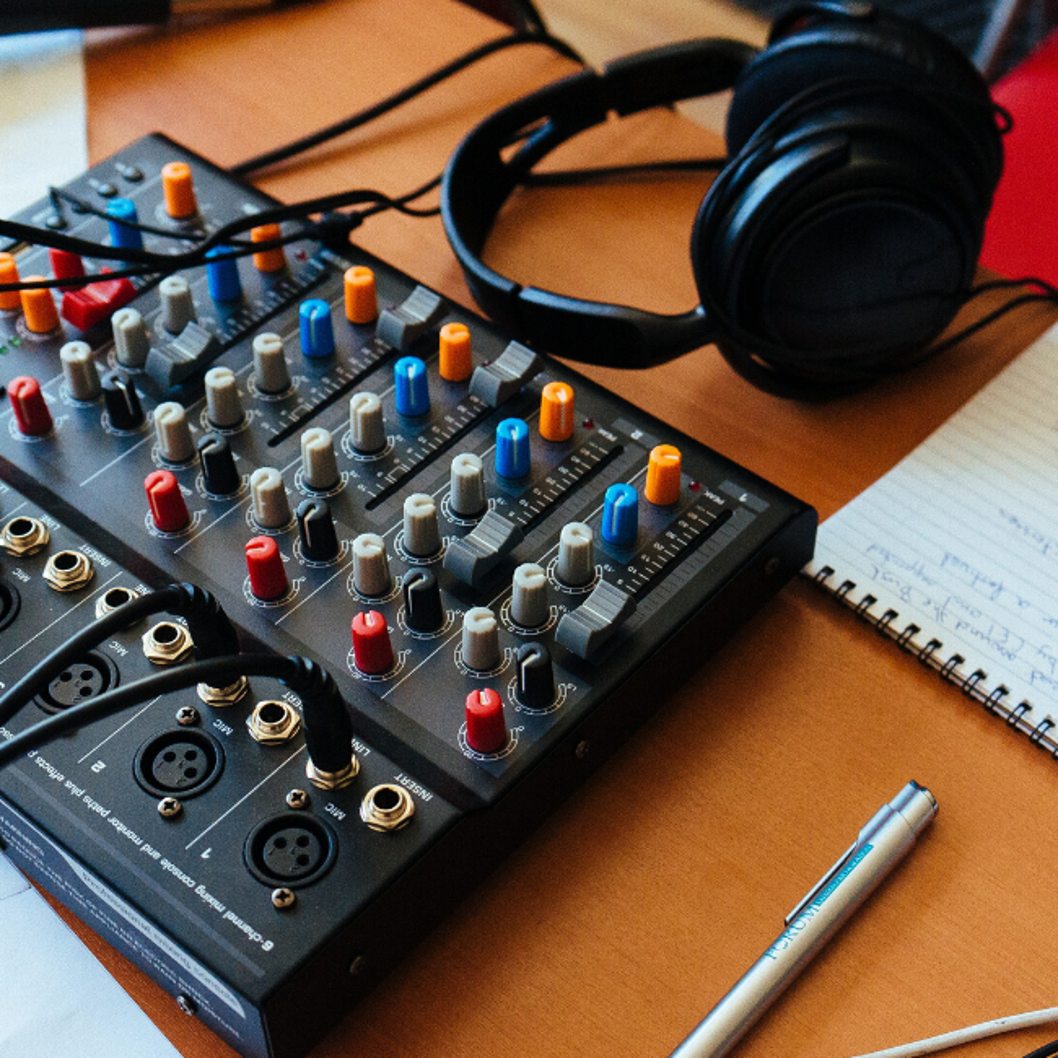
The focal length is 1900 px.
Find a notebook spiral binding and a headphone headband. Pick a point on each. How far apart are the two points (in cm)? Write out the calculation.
Notebook spiral binding: at (995, 697), depth ≈ 62.9 cm
Headphone headband: at (542, 137), depth ≈ 78.8 cm
Gap in the image plane ≈ 26.3 cm
Depth gap = 78.8 - 62.9 = 15.9 cm
Total distance = √(gap in the image plane² + depth gap²) = √(26.3² + 15.9²) = 30.7 cm
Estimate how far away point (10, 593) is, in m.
0.61
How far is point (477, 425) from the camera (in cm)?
66.0
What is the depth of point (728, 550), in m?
0.63
